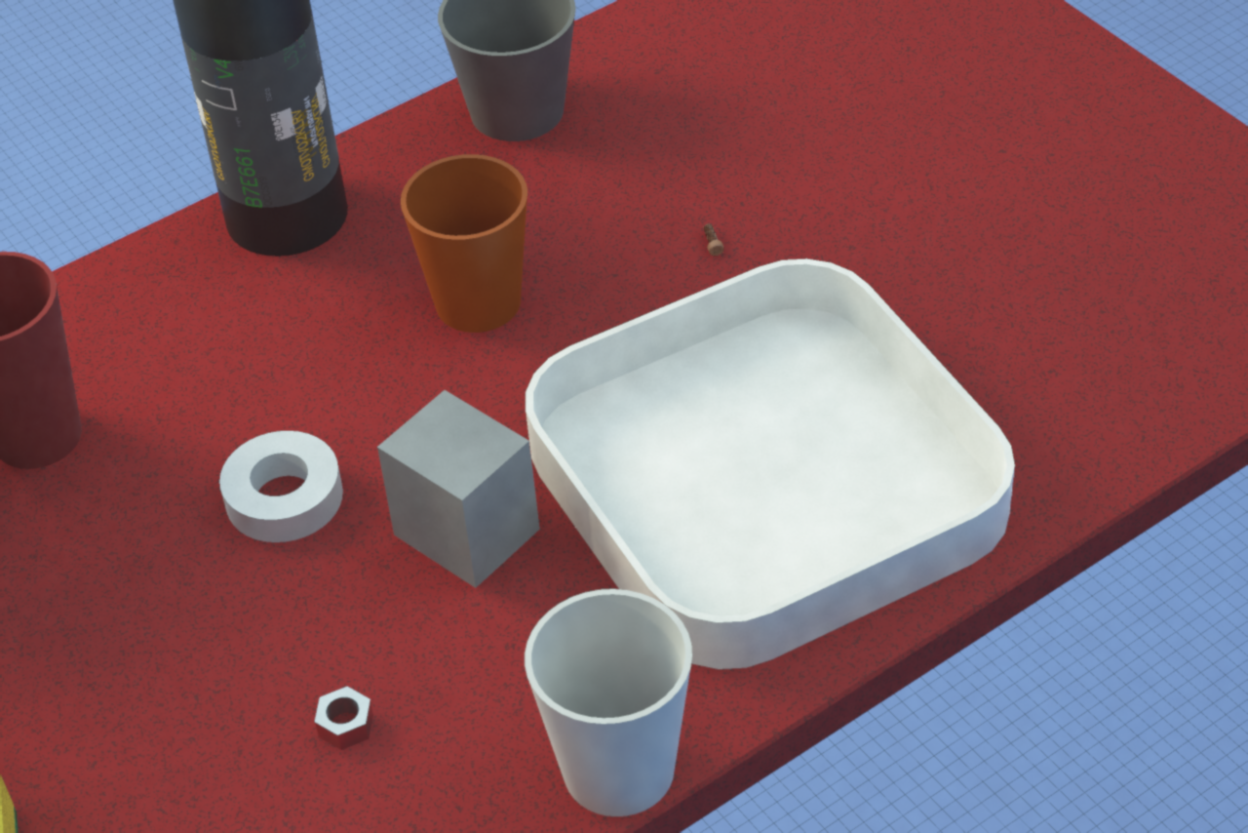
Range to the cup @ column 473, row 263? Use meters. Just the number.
1.32
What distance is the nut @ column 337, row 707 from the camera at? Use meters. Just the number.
1.19
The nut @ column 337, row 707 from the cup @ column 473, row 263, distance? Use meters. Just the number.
0.28
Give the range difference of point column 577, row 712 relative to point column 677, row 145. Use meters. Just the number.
-0.32
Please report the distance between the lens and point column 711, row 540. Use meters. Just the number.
1.25
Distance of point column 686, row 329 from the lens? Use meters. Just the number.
1.34
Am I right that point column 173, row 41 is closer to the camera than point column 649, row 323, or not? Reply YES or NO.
NO
